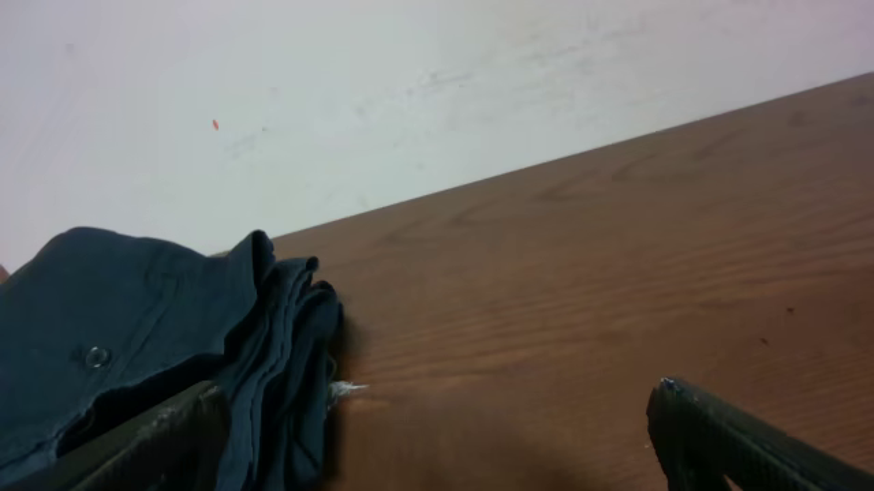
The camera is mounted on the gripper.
whats the distance to the black garment seen at <138, 318> from the gripper fingers
Answer in mm. Roughly is fine.
The black garment seen at <138, 318> lies roughly 305 millimeters from the fingertips.
